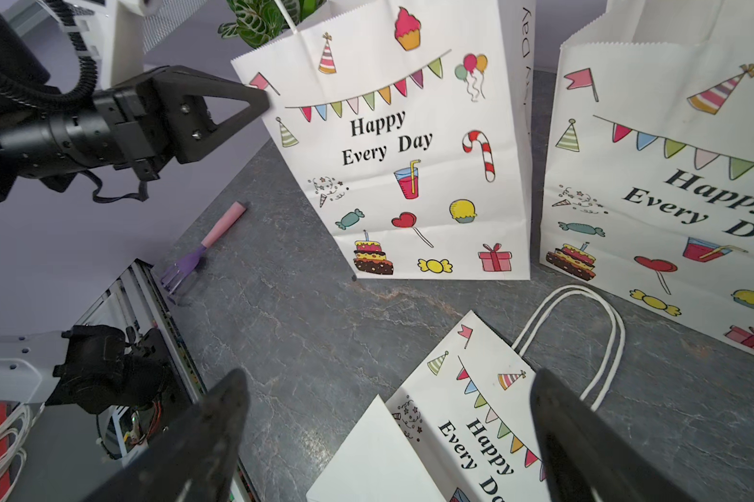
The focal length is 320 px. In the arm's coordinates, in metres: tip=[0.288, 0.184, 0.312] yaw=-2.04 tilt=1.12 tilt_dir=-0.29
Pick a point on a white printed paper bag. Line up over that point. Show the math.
White printed paper bag: at (694, 194)
Where the gripper would land: (494, 437)
Offset right in the image ~ 0.161 m
Offset up in the image ~ 0.111 m
Image right, in the arm's axes = (cos(yaw), sin(yaw)) = (cos(-2.04), sin(-2.04)) = (-0.452, -0.892)
Image up, in the arm's axes = (-sin(yaw), cos(yaw)) = (0.892, -0.452)
Move = offset right * image right + offset up * image up = 0.161 * (-0.452, -0.892) + 0.111 * (0.892, -0.452) = (0.026, -0.194) m
Goal = tip + move = (0.288, 0.184) + (0.026, -0.194) = (0.314, -0.010) m
Distance to move = sqrt(0.026**2 + (-0.194)**2) = 0.196 m
Lined up before moving (within 0.02 m)? 0.196 >= 0.02, so no
